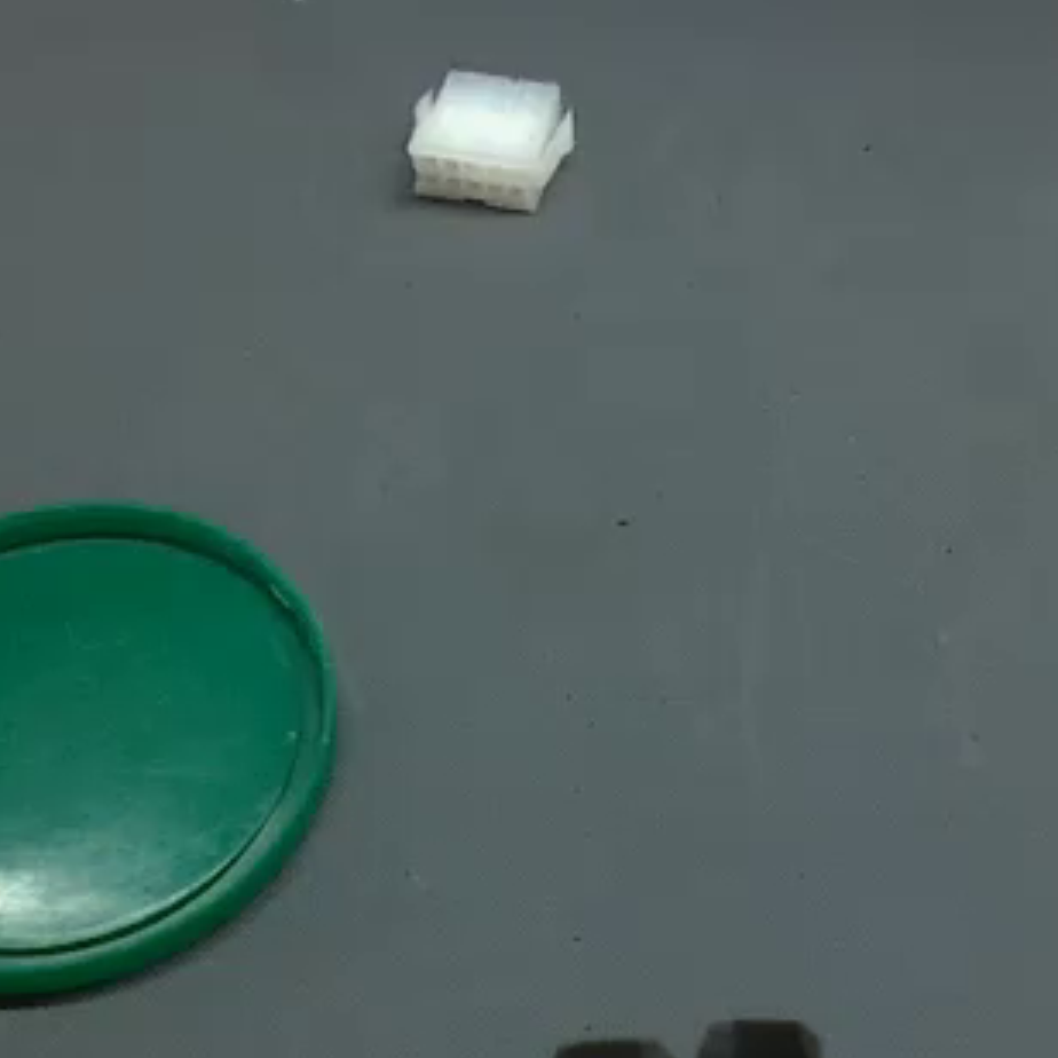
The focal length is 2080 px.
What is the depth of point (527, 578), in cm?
34.9
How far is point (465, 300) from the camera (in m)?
0.392
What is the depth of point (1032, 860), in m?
0.309
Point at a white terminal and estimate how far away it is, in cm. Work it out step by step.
Position in the image: (489, 142)
Endpoints: (415, 130), (568, 152)
Span in pixels = sqrt((568 - 415)^2 + (152 - 130)^2) = 155 px
True span: about 3.0 cm
Depth = focal length * true span / span in pixels = 2080 * 3.0 / 155 = 40.3 cm
